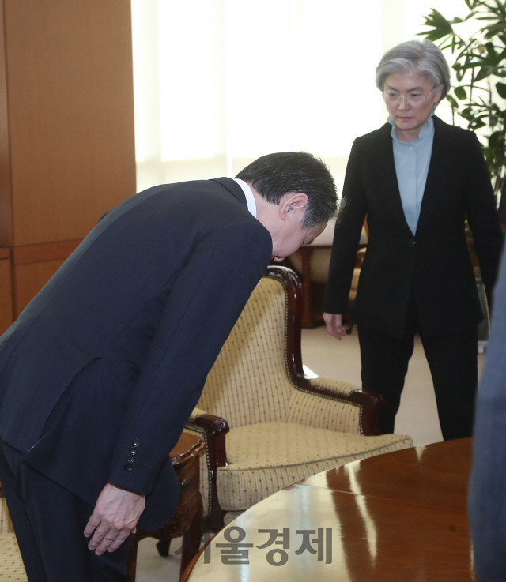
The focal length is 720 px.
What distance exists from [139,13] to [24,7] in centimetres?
343

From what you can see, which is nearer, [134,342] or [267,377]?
[134,342]

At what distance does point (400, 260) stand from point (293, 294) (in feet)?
1.82

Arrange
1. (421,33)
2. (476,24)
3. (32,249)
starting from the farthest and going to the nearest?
(476,24)
(421,33)
(32,249)

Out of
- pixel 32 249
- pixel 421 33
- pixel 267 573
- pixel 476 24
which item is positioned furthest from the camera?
pixel 476 24

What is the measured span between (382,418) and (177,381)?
1736 millimetres

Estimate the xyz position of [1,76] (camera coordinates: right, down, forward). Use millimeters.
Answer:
(-1308, -1117, 3727)

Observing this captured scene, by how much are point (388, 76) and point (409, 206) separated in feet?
1.51

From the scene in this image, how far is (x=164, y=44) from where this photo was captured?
714cm

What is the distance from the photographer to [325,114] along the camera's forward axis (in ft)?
24.4

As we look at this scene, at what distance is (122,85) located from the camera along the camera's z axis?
4422 millimetres

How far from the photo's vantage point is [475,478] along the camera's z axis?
542 millimetres

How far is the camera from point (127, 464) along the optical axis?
124cm

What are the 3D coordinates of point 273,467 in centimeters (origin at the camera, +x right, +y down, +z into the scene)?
(7, 58, 237)

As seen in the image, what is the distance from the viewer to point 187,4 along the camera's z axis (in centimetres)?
712

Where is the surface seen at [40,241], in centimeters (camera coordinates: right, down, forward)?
(-118, -28, 400)

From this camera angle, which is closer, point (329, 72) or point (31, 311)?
point (31, 311)

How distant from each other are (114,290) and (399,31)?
6616 millimetres

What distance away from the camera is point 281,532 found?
4.43ft

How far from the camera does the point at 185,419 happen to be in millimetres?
1277

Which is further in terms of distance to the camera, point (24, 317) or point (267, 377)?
point (267, 377)

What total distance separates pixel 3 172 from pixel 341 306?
6.86 feet

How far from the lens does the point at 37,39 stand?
12.7ft
